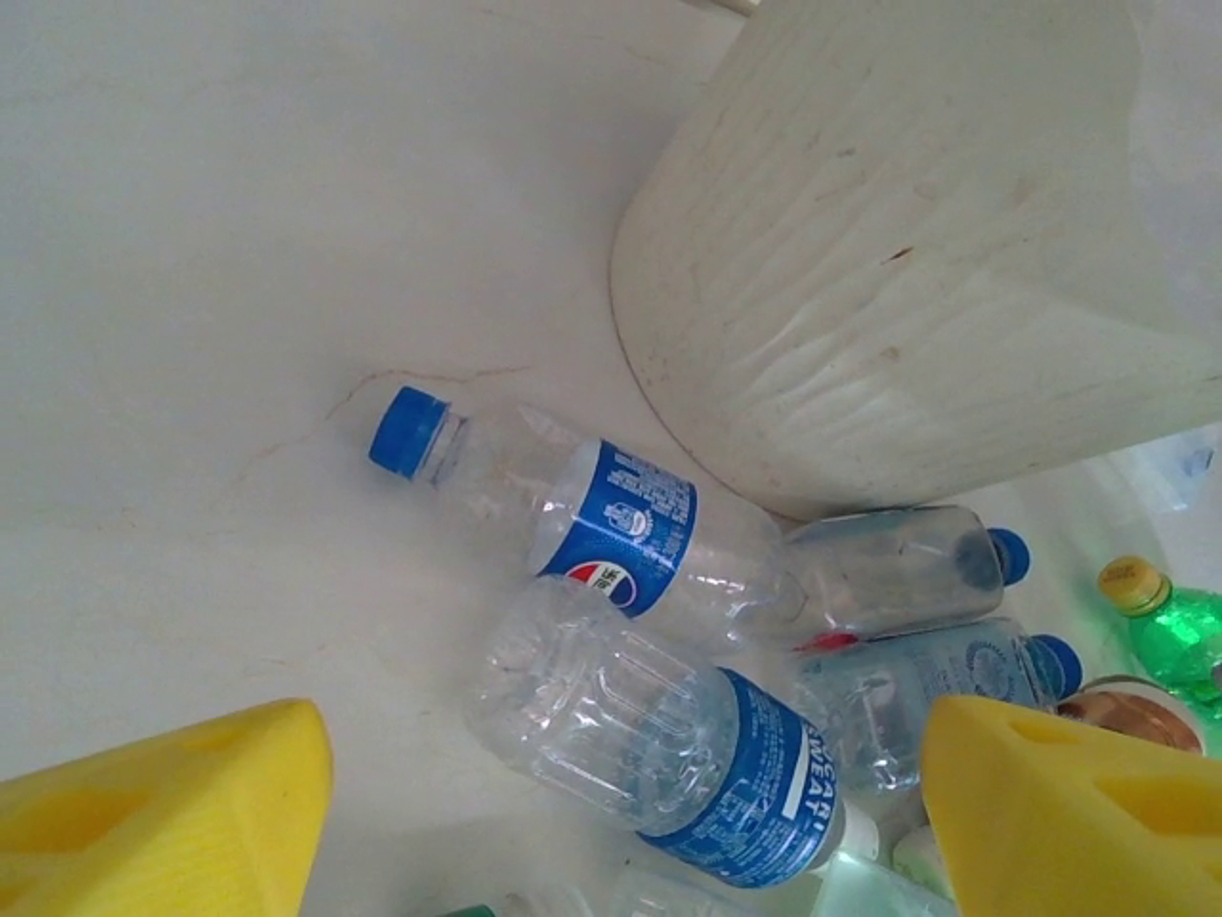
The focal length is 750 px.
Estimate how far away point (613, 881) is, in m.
0.269
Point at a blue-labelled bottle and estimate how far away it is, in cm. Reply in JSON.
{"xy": [587, 702], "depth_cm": 22.5}
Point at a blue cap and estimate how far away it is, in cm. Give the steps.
Location: (413, 419)
Edges: (389, 468), (426, 394)
Size in the image = √((426 - 389)² + (468 - 394)²) = 83 px
Real size ≈ 2.8 cm
Depth = focal length · real size / size in the image = 750 · 2.8 / 83 = 25.3 cm
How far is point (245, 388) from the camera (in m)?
0.270
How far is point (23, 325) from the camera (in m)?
0.244
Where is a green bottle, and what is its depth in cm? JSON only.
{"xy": [1173, 621], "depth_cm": 42.5}
